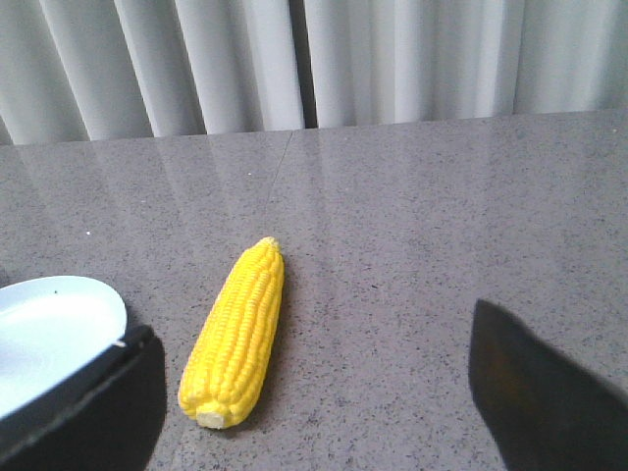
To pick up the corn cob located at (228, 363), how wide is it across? 0.048 meters
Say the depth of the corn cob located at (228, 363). 0.303 meters
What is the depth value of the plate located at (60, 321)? 0.418 meters
